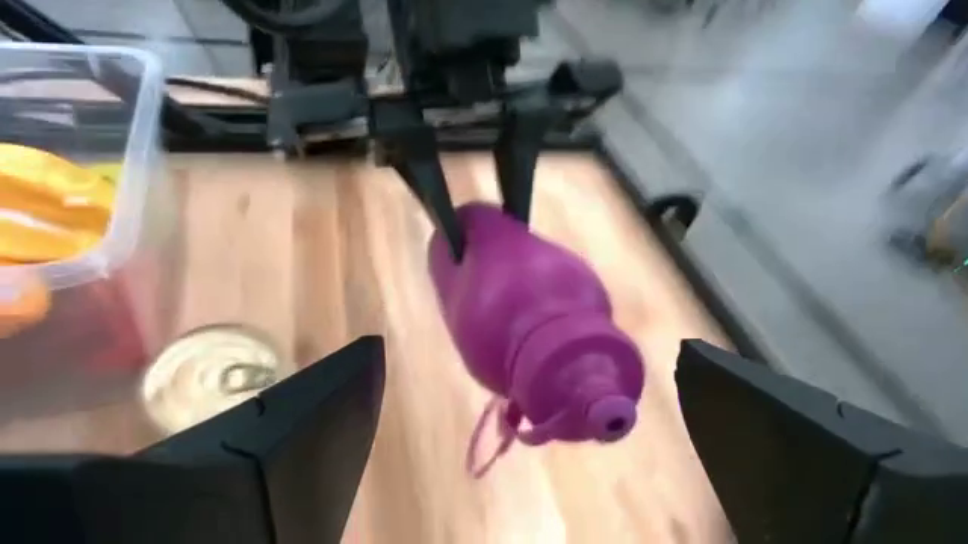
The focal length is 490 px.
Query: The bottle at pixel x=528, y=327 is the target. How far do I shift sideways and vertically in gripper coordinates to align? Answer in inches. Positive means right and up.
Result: [0.3, -1.2]
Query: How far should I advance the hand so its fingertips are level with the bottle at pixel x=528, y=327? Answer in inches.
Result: 3.1
